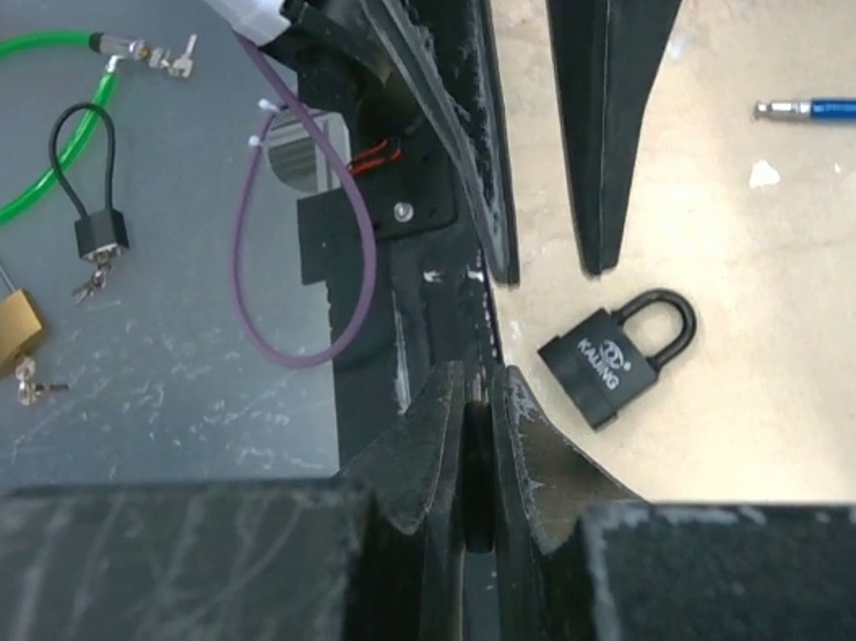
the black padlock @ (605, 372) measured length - 0.088 metres
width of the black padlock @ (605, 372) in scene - 0.051 metres
